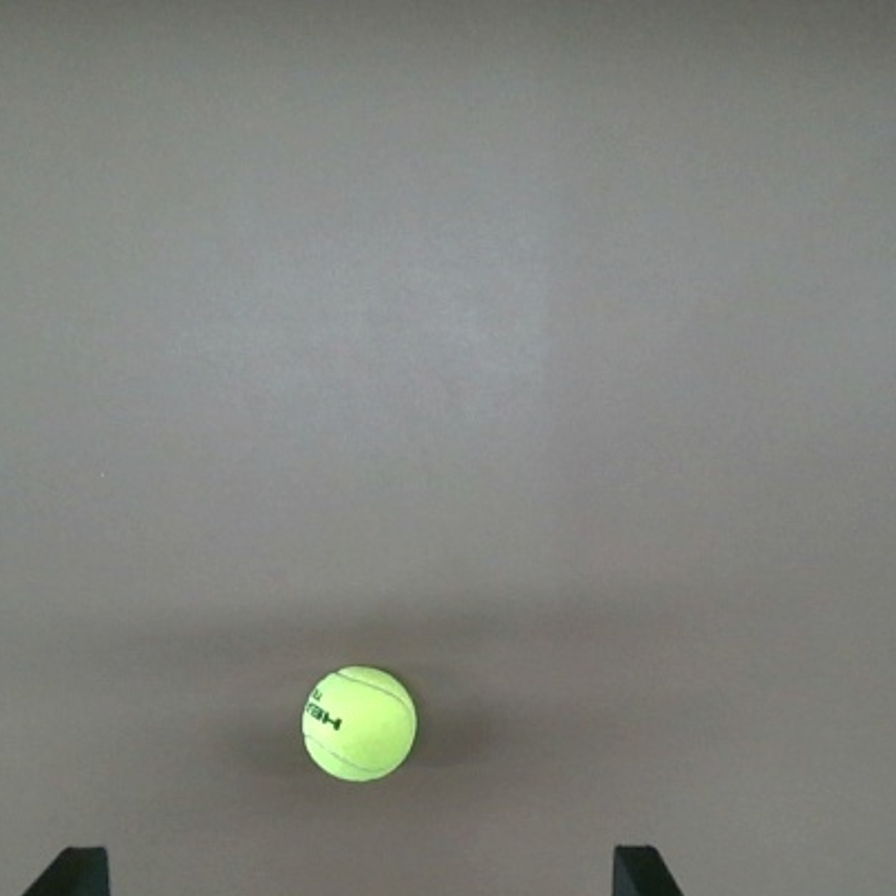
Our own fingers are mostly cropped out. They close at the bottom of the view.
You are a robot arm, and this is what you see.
What's the lateral misalignment of the tennis ball relative to the jaws? I need it in mm.
Answer:
left by 23
Would the tennis ball remain out ahead of the end effector after it moves 480 millimeters forward? True or false?
Answer:
false
